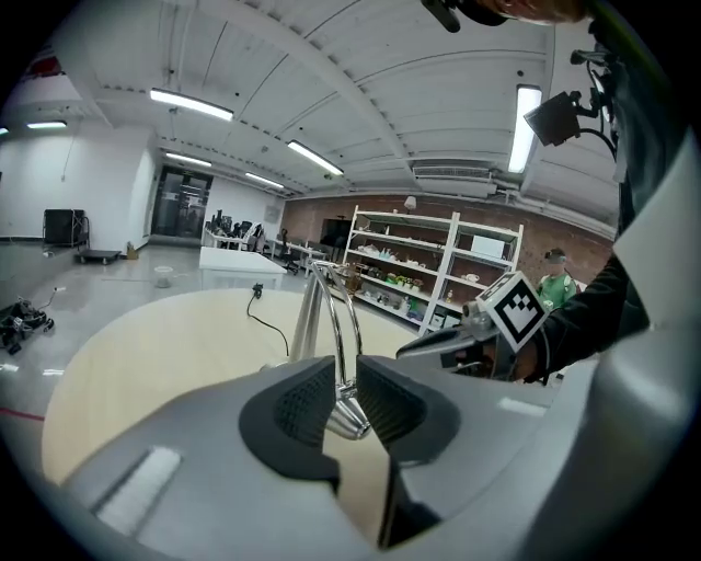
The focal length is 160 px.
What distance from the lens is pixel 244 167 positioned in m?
3.809

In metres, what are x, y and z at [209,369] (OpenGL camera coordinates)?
(-0.270, -0.186, -0.247)

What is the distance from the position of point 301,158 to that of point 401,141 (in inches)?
93.37

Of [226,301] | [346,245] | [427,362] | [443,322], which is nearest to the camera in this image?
[427,362]

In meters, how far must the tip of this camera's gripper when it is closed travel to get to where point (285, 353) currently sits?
0.345

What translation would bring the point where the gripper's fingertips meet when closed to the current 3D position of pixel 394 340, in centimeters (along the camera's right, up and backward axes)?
(17.7, -18.6, -47.1)

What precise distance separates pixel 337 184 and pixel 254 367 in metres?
4.902

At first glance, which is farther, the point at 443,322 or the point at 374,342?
the point at 443,322

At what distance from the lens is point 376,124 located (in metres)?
1.668

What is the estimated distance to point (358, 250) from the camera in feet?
11.925

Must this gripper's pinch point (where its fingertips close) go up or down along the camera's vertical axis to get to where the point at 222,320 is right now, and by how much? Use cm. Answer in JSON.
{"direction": "down", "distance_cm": 8.0}

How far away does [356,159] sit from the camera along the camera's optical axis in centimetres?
304.8

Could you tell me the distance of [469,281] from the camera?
210.1cm

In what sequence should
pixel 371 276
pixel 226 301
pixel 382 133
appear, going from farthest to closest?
pixel 371 276 > pixel 382 133 > pixel 226 301

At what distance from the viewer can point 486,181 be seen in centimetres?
184.7

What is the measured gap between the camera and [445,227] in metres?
2.592

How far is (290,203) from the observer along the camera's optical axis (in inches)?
231.19

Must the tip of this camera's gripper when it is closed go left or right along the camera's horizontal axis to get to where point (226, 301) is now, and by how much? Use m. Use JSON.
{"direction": "left", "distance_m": 0.454}

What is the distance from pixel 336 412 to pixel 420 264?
10.576ft

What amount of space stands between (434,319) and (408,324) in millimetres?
498

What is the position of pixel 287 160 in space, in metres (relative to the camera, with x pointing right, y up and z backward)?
(-1.463, 2.944, -3.550)

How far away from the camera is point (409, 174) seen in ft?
9.099

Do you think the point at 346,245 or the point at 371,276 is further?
the point at 346,245

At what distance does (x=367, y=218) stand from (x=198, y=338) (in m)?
3.932

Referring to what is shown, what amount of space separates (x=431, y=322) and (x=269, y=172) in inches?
225.98

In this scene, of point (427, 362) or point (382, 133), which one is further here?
point (382, 133)

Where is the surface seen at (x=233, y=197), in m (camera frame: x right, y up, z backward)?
(-3.585, 2.540, -4.423)
